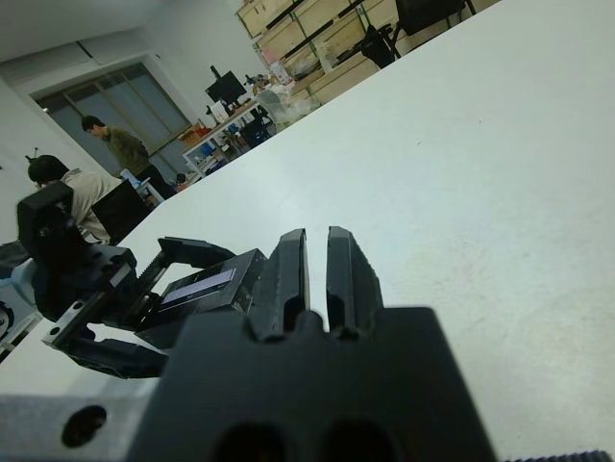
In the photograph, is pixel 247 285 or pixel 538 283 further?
pixel 247 285

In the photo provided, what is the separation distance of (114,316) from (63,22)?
4644 millimetres

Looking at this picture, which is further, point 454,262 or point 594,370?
point 454,262

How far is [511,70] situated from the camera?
0.854 feet

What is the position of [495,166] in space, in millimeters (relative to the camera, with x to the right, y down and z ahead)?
(112, -51, 179)

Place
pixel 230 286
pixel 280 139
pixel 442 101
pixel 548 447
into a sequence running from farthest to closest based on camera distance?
pixel 280 139 > pixel 442 101 > pixel 230 286 > pixel 548 447

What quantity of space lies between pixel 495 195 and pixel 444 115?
0.493 ft

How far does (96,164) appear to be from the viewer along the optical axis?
3.345 metres

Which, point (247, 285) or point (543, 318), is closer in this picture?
point (543, 318)

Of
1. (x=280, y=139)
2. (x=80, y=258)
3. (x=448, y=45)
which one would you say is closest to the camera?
(x=80, y=258)

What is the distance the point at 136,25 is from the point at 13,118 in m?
2.124

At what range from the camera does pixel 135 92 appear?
415.4 cm

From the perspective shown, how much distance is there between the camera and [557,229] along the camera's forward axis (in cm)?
12.5

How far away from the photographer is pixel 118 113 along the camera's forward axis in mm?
3908

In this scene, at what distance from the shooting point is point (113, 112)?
3.866 meters

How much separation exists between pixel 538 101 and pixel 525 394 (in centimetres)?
21.1

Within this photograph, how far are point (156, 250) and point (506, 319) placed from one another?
537 mm

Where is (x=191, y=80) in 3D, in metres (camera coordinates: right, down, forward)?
(-1.877, -2.479, 4.234)

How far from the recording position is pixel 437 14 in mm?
1726

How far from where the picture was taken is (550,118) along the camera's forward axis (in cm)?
18.2

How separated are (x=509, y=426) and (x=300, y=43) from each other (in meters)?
2.939

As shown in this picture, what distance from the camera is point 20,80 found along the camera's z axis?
9.632ft

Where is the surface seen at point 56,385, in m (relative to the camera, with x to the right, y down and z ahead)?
(-0.293, 0.155, 0.311)
